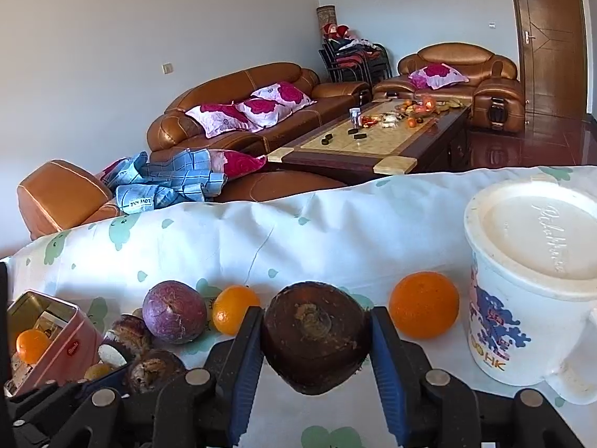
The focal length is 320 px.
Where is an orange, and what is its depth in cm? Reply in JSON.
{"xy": [423, 300], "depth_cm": 19.8}
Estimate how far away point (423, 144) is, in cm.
142.9
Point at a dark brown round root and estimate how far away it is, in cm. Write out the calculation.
Position in the image: (315, 333)
Edges: (275, 296), (352, 373)
Size in the image = √((352 − 275)² + (373 − 296)²) = 109 px
True size ≈ 3.8 cm
Distance from the camera = focal length × true size ÷ size in the image = 320 × 3.8 ÷ 109 = 11.2 cm
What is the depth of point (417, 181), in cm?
26.2
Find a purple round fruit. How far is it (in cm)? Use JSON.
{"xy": [174, 317], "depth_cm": 21.6}
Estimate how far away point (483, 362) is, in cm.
16.8
